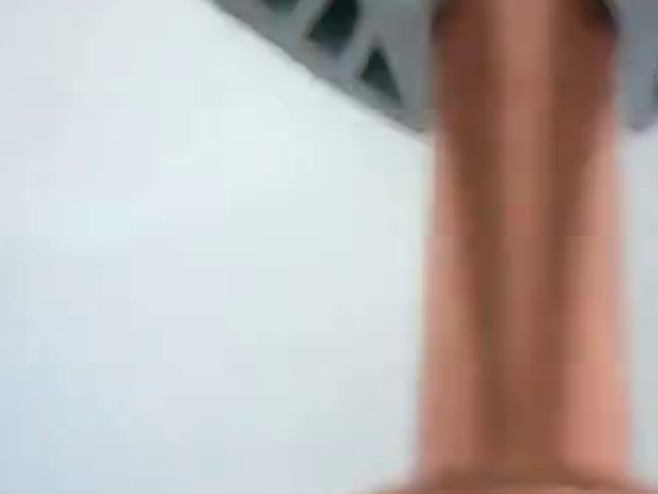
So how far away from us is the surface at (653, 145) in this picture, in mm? 146
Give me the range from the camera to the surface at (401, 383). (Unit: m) 0.159
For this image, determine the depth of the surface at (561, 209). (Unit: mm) 77
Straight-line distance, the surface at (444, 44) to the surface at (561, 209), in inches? 0.7
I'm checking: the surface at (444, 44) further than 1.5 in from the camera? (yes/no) Yes.
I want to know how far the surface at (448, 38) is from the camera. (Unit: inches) 3.3
